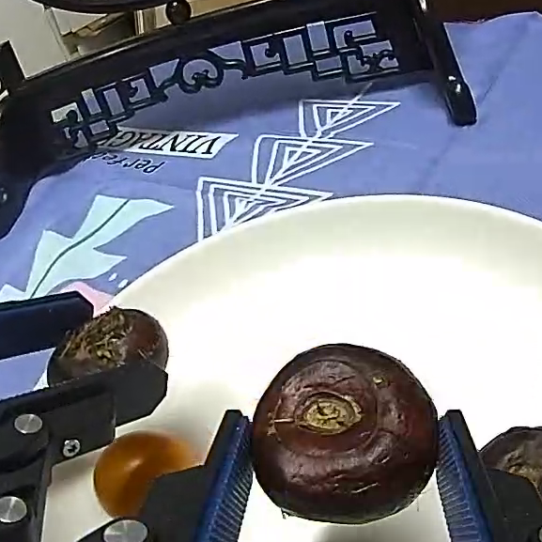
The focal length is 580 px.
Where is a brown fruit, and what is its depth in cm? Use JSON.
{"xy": [345, 435], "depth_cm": 11.3}
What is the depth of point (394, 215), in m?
0.26
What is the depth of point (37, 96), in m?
0.41
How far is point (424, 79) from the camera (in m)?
0.43
